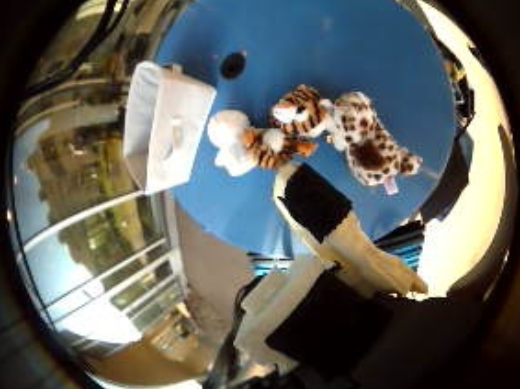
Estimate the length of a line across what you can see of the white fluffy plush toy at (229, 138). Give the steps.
Real size ≈ 13.8 cm
Endpoints: (225, 110), (236, 175)
Apparent size = √((236 - 225)² + (175 - 110)²) = 66 px
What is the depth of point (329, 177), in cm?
26.3
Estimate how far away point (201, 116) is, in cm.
32.8
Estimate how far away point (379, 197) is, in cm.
22.4
